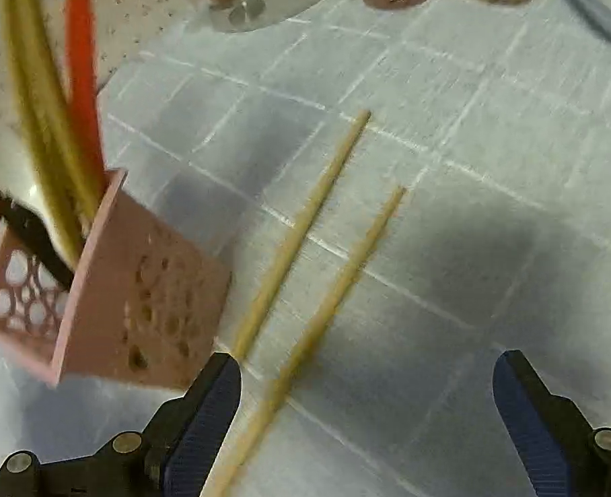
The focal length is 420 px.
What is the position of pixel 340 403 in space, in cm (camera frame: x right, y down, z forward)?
(1.4, 6.9, 17.6)

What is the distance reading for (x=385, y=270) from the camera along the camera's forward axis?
193 mm

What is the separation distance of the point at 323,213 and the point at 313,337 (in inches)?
2.55

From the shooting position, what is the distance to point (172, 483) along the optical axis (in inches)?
2.72

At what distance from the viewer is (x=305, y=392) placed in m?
0.18

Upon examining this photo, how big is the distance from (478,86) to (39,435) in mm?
368

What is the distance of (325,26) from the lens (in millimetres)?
279

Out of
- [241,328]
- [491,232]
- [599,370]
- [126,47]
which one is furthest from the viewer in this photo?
[126,47]

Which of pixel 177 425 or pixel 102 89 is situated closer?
pixel 177 425

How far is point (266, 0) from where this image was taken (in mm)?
312

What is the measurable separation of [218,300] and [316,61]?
171 mm

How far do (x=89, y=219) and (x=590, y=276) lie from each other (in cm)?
21.0

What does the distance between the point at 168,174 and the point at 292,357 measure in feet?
0.50

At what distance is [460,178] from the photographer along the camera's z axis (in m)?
0.20

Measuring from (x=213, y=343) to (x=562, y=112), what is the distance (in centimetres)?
23.0

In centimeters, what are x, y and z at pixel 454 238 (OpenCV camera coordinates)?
(7.0, -0.5, 18.7)

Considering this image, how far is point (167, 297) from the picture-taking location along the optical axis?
17.1 cm

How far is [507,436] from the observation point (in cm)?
14.6

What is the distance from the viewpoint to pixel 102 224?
0.415 feet

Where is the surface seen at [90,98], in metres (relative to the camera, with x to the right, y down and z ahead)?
(-0.067, -0.045, 0.109)

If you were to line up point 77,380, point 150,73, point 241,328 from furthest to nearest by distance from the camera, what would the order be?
point 150,73 → point 77,380 → point 241,328

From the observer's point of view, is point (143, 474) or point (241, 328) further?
point (241, 328)

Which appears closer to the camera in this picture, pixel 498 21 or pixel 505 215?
pixel 505 215
